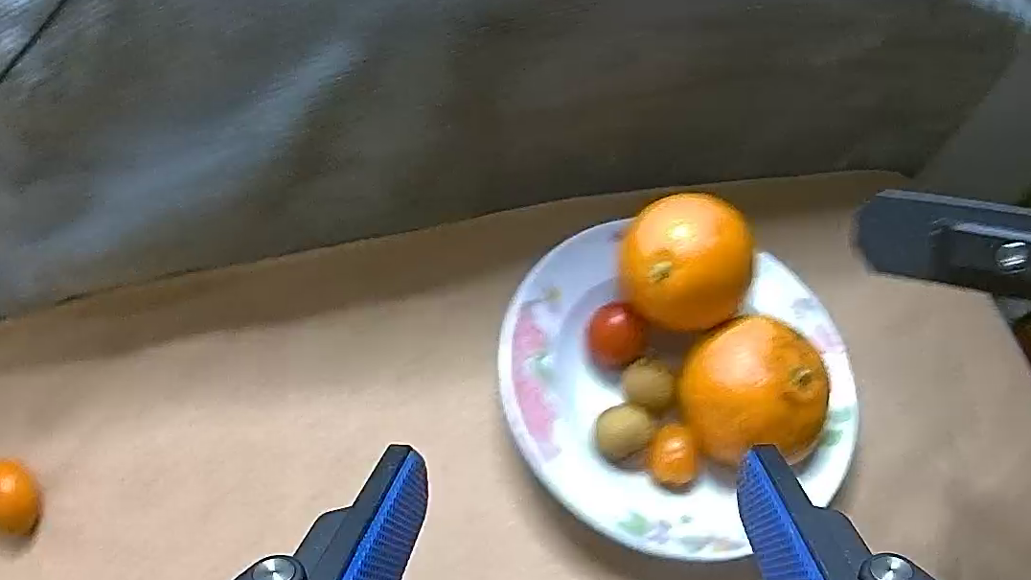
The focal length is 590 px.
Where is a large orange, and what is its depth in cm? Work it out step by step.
Pixel: (687, 255)
Edges: (686, 194), (686, 331)
Apparent span = 331 − 194 = 137 px
True span ≈ 6.1 cm
Distance from the camera = focal length × true span / apparent span = 590 × 6.1 / 137 = 26.3 cm
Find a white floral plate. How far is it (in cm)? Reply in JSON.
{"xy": [554, 393], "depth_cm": 25.8}
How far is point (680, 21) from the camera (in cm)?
24.0
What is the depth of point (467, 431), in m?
0.26
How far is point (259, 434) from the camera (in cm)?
23.5
